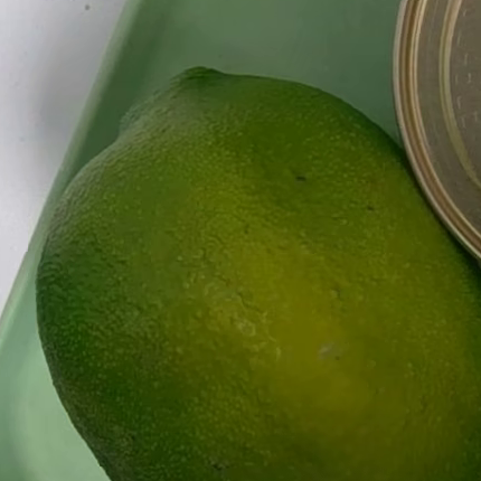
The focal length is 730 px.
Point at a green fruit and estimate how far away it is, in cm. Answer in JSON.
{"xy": [277, 342], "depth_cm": 7.7}
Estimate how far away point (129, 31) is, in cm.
13.6
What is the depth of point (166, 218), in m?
0.08
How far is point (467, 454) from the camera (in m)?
0.08
